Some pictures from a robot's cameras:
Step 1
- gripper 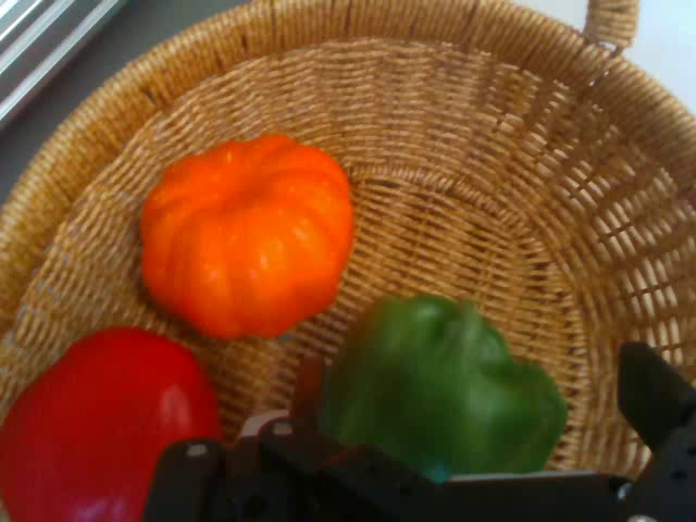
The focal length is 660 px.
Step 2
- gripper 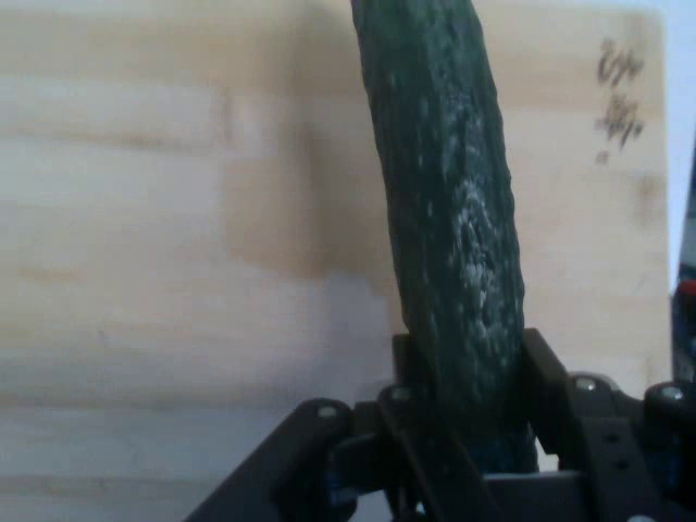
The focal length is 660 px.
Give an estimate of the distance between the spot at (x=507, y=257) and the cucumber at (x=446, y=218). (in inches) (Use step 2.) 0.8
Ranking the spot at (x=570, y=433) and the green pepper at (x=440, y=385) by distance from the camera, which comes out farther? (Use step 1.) spot at (x=570, y=433)
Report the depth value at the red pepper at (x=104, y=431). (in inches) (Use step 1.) 7.9
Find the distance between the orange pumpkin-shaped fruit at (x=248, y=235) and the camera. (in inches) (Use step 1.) 8.4
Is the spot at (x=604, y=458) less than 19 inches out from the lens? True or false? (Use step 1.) true
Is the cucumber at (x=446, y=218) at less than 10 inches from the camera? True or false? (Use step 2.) true
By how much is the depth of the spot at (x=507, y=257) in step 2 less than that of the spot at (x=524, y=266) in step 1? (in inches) 4.3
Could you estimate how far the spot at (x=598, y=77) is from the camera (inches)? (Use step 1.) 9.2
